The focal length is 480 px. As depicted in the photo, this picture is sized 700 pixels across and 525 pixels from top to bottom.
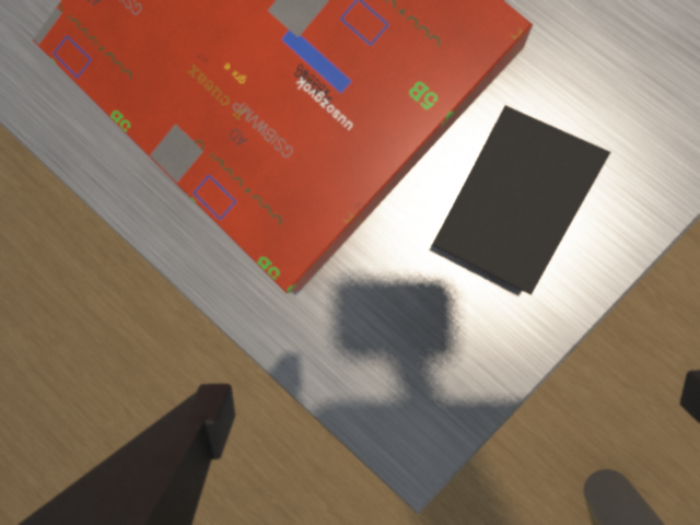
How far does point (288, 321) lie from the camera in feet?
0.72

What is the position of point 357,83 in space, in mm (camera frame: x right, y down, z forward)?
(3, -70, 189)

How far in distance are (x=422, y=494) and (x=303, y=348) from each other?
81 millimetres

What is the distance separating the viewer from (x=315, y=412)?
0.22 m

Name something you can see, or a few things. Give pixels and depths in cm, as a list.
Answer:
- box [284,102]: 19.4 cm
- block [520,198]: 17.9 cm

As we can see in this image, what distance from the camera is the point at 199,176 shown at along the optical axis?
202 millimetres

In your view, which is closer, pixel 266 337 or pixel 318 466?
pixel 266 337

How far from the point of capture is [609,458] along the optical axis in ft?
3.10

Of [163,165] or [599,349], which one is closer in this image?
[163,165]

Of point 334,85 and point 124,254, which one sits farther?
point 124,254

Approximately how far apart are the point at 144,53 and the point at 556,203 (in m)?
0.18

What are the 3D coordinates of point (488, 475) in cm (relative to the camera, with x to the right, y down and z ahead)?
(28.2, 43.3, 98.7)

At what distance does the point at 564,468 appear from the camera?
3.146 ft

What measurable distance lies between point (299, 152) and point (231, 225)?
41mm

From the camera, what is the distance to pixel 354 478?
1.04m

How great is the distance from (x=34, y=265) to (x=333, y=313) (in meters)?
1.23

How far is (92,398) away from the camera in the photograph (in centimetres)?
115.4

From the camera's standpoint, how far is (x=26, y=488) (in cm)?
119.3
